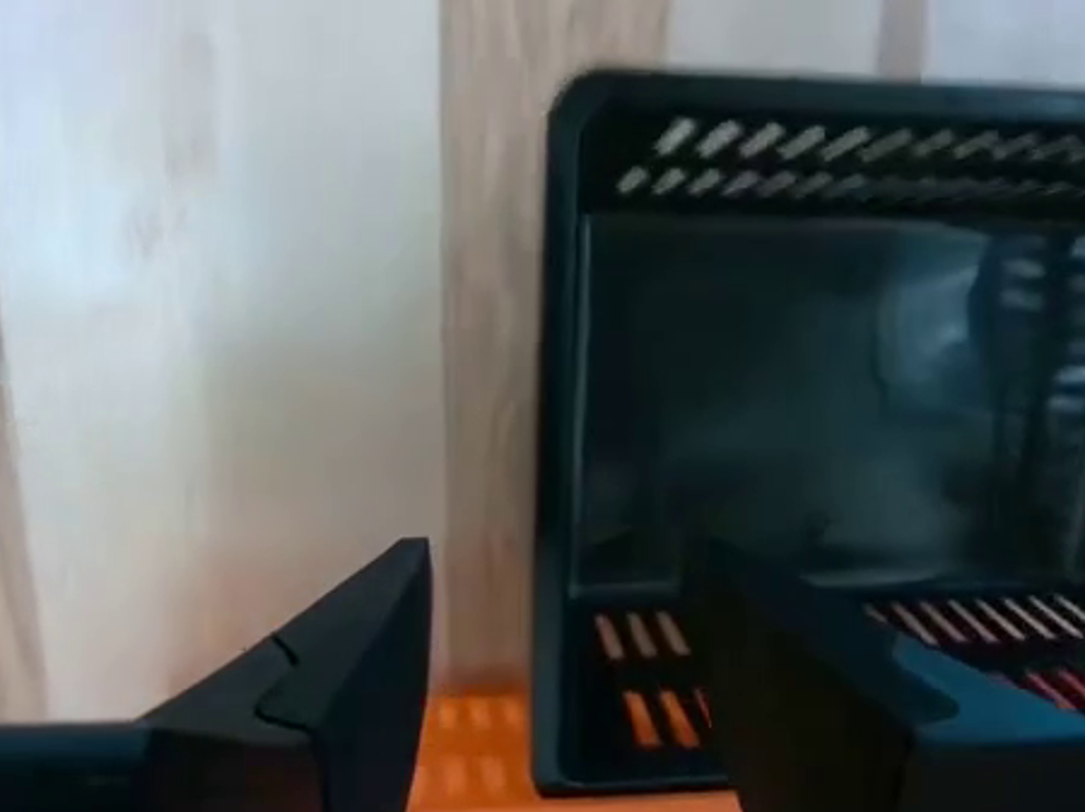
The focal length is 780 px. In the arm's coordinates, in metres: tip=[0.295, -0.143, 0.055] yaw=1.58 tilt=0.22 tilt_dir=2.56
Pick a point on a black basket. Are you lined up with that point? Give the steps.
Black basket: pixel (864, 430)
Where the gripper would land: (536, 540)
Error right in the picture ≈ 0.084 m
Error up in the picture ≈ 0.009 m
Picture right, in the arm's axes = (cos(yaw), sin(yaw)) = (cos(1.58), sin(1.58)) = (-0.009, 1.000)
Picture up, in the arm's axes = (-sin(yaw), cos(yaw)) = (-1.000, -0.009)
Move = error right * picture right + error up * picture up = 0.084 * (-0.009, 1.000) + 0.009 * (-1.000, -0.009) = (-0.010, 0.084) m
Target = tip + move = (0.295, -0.143) + (-0.010, 0.084) = (0.285, -0.059) m
Distance to move = sqrt((-0.010)^2 + 0.084^2) = 0.085 m
Lined up (within 0.02 m)? 0.085 >= 0.02, so no
